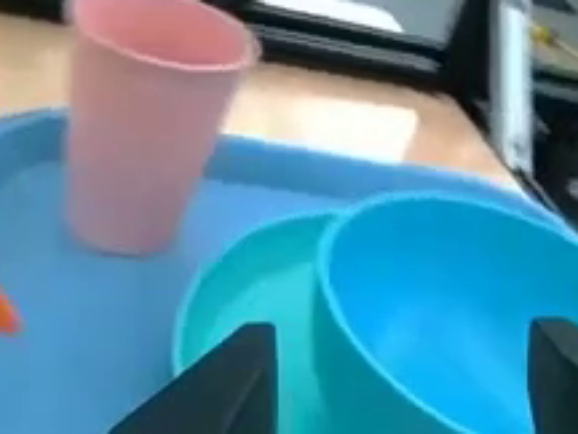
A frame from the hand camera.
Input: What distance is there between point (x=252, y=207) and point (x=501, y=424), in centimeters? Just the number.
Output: 19.0
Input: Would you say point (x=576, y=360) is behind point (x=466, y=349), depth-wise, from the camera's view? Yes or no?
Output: no
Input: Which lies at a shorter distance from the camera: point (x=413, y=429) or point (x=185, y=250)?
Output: point (x=413, y=429)
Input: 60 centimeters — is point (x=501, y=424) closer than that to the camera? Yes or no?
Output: yes
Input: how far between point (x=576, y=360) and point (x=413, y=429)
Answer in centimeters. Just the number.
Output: 19.1
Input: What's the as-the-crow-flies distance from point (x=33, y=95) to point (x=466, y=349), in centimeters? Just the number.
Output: 30.4
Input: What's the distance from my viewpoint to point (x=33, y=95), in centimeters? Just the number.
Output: 52.8
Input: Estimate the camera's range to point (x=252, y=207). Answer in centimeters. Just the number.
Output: 49.1
